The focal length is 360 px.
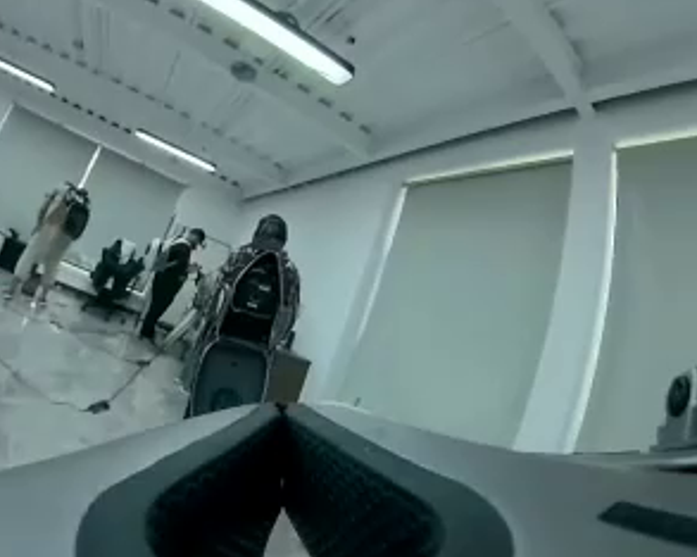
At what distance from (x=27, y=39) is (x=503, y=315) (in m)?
5.558

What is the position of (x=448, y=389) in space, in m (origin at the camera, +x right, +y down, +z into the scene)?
(0.673, 0.739, 2.408)

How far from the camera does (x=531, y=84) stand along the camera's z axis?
2.120 meters

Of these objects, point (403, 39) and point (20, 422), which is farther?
point (403, 39)

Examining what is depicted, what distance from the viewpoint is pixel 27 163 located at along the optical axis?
3307 millimetres

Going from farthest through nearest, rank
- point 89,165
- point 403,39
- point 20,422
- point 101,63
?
point 89,165 → point 101,63 → point 403,39 → point 20,422

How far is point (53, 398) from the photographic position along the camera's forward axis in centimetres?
183.5

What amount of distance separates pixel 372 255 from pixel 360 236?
27.6cm

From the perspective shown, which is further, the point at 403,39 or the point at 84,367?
the point at 84,367

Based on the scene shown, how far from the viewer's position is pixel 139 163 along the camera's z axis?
13.378 ft

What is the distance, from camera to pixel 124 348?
11.740 ft

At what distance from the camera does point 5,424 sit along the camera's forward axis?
51.70 inches

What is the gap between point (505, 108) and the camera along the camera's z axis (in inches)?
90.61

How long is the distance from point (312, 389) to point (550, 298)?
201.9cm

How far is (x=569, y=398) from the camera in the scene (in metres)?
1.717

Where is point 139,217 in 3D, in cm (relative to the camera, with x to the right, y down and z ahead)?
(-277.4, -77.7, 422.4)

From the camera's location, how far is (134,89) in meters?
3.429

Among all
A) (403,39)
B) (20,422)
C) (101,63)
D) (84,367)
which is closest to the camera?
(20,422)

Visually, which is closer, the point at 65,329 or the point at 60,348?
the point at 60,348

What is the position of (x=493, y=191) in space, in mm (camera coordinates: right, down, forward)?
(1088, -621, 2600)

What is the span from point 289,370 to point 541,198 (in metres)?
2.353

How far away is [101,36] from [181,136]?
1599 millimetres

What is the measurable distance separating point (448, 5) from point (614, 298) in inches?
72.46
